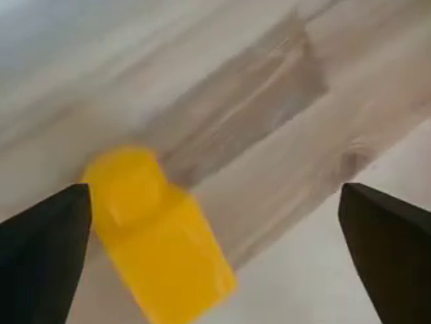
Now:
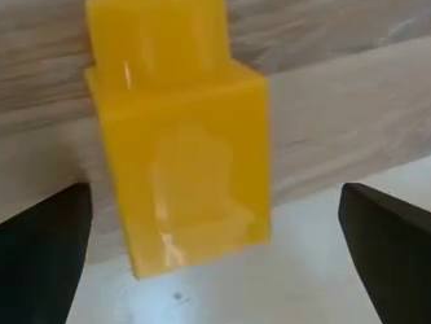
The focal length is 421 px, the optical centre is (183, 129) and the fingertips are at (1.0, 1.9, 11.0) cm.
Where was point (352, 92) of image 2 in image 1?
[269, 165]
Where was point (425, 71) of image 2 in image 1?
[313, 131]
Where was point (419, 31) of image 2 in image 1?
[296, 109]
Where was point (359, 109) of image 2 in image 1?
[280, 173]
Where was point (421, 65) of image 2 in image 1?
[308, 128]
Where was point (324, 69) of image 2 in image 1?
[241, 160]
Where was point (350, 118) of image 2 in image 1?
[276, 181]
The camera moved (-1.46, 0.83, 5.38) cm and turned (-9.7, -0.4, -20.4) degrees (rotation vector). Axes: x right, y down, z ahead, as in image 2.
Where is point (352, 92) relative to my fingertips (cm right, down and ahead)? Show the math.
In image 1: (269, 165)
Lens distortion: small
Without the rotation = (269, 165) rotated by (9.7, 0.4, 20.4) degrees = (266, 123)
Parallax in x = 266 - 352 = -86 px
Pixels from centre = 266 - 183 = 83 px
Depth = (focal length * move right - pixels from centre * move ahead) / parallax = (421 * (-1.46) - 83 * 5.38) / (-86) = (-614.66 - 446.54) / (-86) = -1061.2 / (-86) = 12.3 cm
Right of the camera = (x - centre x) * depth / focal length = (352 - 183) * 12.3 / 421 = 4.9 cm
Down from the camera = (y - centre y) * depth / focal length = (92 - 129) * 12.3 / 421 = -1.1 cm
Offset = (right, down, depth) - fingertips = (4.9, -1.1, 12.3) - (1.0, 1.9, 11.0) = (3.9, -3.0, 1.3) cm
Is that point where the fingertips would close? no
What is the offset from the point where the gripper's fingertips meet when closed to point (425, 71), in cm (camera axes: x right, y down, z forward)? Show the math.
In image 1: (313, 131)
Lens distortion: small
Without the rotation = (313, 131) rotated by (9.7, 0.4, 20.4) degrees = (320, 107)
Parallax in x = 320 - 425 = -105 px
Pixels from centre = 320 - 183 = 137 px
Depth = (focal length * move right - pixels from centre * move ahead) / parallax = (421 * (-1.46) - 137 * 5.38) / (-105) = (-614.66 - 737.06) / (-105) = -1351.72 / (-105) = 12.9 cm
Right of the camera = (x - centre x) * depth / focal length = (425 - 183) * 12.9 / 421 = 7.4 cm
Down from the camera = (y - centre y) * depth / focal length = (71 - 129) * 12.9 / 421 = -1.8 cm
Offset = (right, down, depth) - fingertips = (7.4, -1.8, 12.9) - (1.0, 1.9, 11.0) = (6.4, -3.7, 1.9) cm
Is that point where the fingertips would close? no
